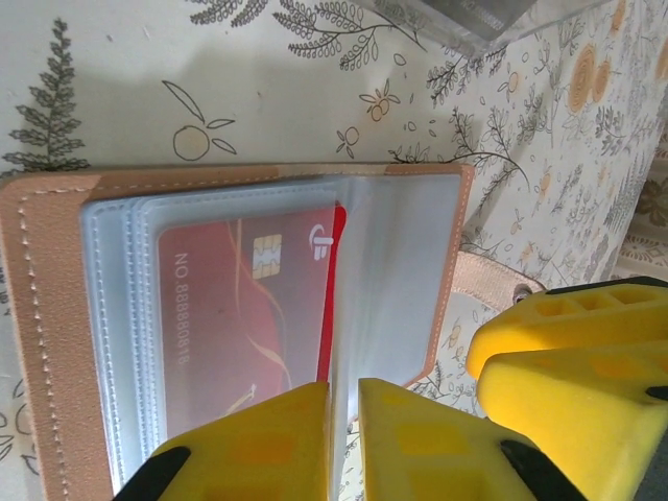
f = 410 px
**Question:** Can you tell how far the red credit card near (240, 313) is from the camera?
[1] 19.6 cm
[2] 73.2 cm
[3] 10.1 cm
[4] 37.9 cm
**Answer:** 3

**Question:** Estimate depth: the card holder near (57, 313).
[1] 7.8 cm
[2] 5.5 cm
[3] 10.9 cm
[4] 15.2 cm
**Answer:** 1

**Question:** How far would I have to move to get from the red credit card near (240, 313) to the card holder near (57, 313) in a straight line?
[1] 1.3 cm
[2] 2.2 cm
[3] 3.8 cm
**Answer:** 3

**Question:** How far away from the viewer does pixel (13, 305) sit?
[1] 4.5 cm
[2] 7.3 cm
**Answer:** 2

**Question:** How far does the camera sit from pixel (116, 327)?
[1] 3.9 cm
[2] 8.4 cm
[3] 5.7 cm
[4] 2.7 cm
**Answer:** 2

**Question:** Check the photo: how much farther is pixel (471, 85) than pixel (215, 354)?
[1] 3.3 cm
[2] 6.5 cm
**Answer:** 2

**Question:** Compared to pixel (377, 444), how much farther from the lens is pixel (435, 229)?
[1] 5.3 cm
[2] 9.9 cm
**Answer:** 2

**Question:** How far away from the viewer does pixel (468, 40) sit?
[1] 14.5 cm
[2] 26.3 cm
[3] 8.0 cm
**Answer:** 1

